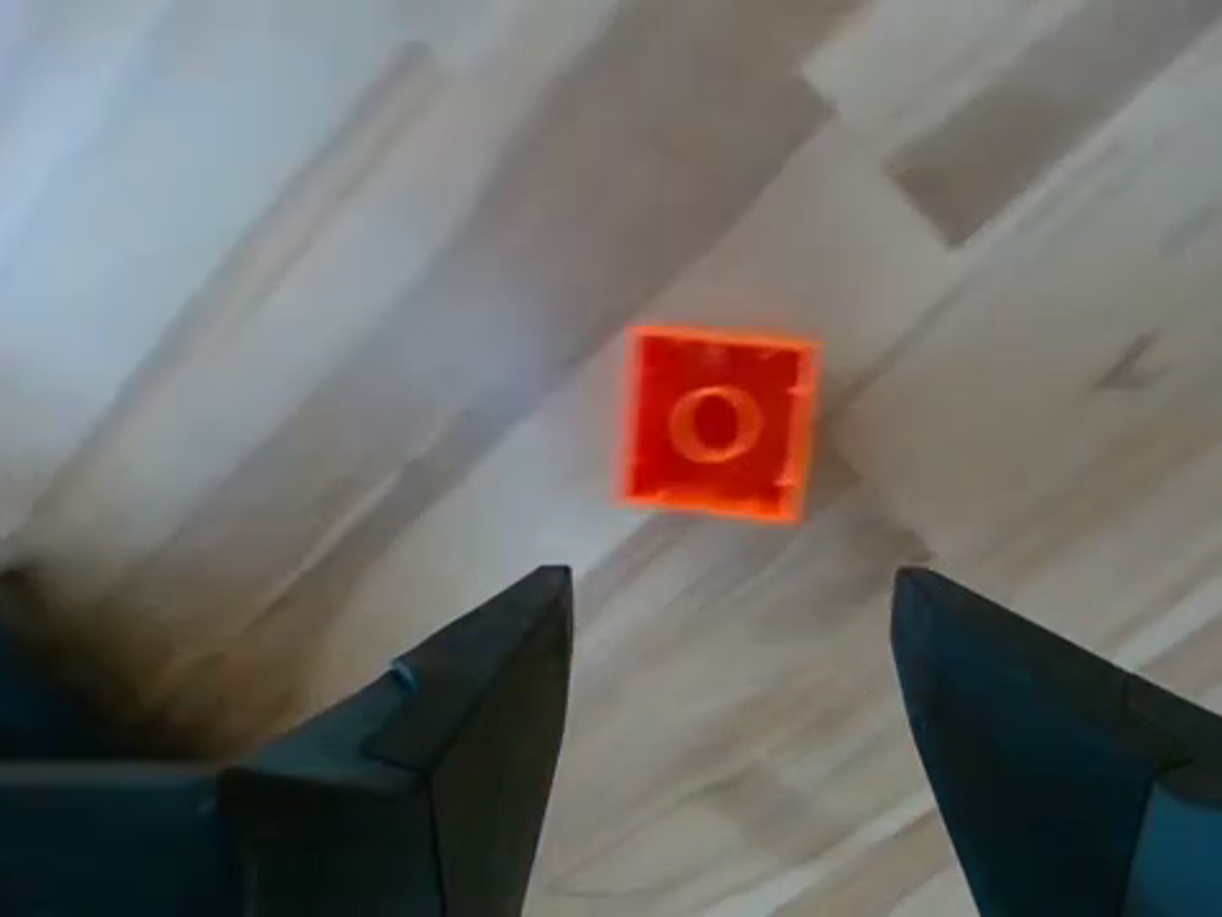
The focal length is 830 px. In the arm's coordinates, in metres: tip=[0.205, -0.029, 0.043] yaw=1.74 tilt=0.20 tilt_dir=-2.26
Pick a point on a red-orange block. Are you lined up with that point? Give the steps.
Red-orange block: at (724, 385)
Where the gripper would land: (757, 532)
Gap right in the image ≈ -0.007 m
Gap up in the image ≈ 0.026 m
Image right, in the arm's axes = (cos(yaw), sin(yaw)) = (cos(1.74), sin(1.74)) = (-0.168, 0.986)
Image up, in the arm's axes = (-sin(yaw), cos(yaw)) = (-0.986, -0.168)
Move = gap right × image right + gap up × image up = -0.007 × (-0.168, 0.986) + 0.026 × (-0.986, -0.168) = (-0.024, -0.011) m
New position = tip + move = (0.205, -0.029) + (-0.024, -0.011) = (0.181, -0.040) m
Length of the move = √((-0.024)² + (-0.011)²) = 0.026 m
Lined up (within 0.02 m)? 0.026 ≥ 0.02, so no
